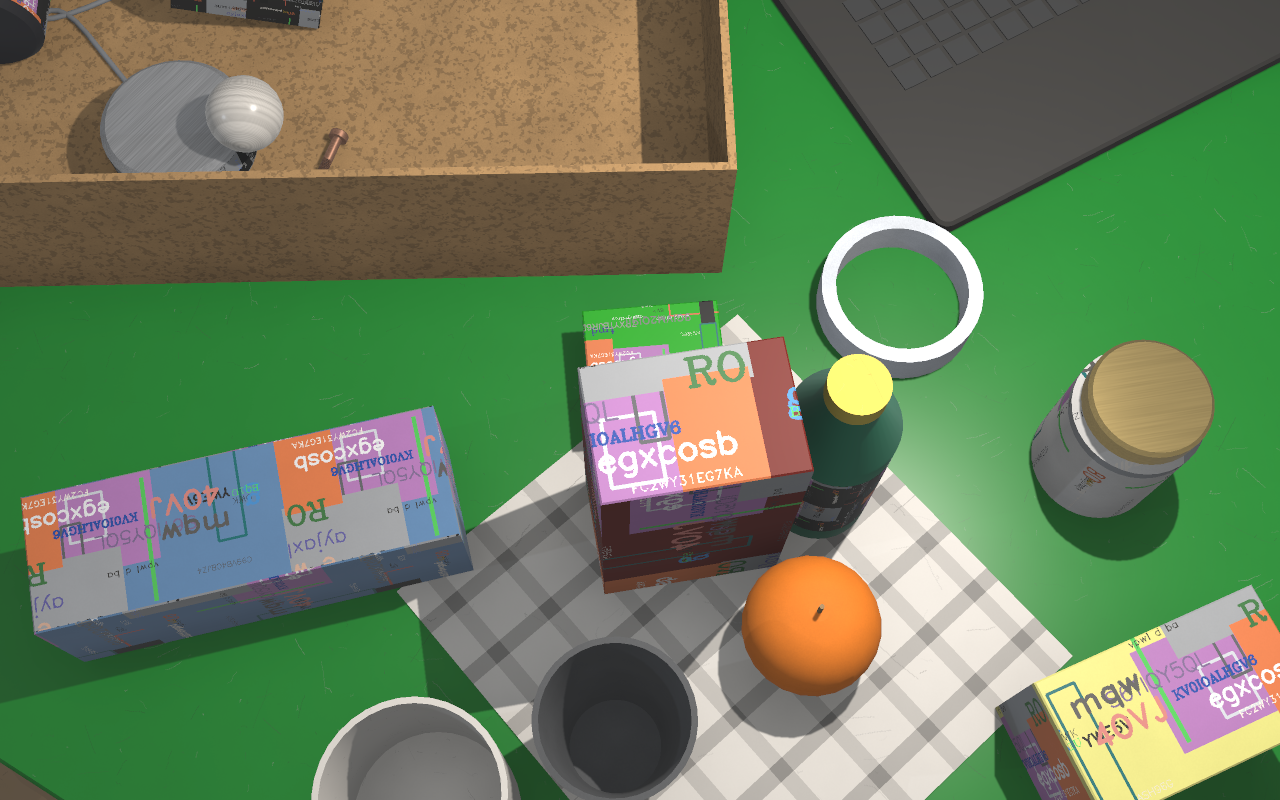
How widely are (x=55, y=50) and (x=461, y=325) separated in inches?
12.55

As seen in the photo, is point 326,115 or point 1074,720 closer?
point 1074,720

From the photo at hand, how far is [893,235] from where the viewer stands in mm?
843

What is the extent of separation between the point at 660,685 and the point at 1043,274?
34.8 centimetres

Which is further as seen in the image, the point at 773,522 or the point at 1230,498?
the point at 1230,498

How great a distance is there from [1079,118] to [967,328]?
168 millimetres

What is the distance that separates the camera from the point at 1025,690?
0.703 meters

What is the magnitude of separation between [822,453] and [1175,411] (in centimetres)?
18.2

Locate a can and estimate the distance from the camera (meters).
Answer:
(166, 122), 0.834 meters

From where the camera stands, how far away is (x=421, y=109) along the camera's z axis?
883 millimetres

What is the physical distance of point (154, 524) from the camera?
0.715 m

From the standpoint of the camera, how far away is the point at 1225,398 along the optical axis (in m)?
0.825

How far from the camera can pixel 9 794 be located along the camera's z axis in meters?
1.441

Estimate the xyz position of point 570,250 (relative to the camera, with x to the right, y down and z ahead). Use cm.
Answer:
(-3.9, -8.5, 81.7)

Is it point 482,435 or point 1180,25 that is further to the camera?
point 1180,25

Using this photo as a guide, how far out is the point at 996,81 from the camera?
88.5cm

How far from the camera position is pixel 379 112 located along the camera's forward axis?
34.73 inches

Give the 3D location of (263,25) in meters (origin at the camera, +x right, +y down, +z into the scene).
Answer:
(-0.237, -0.235, 0.904)

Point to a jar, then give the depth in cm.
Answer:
[1122, 428], 70.7 cm
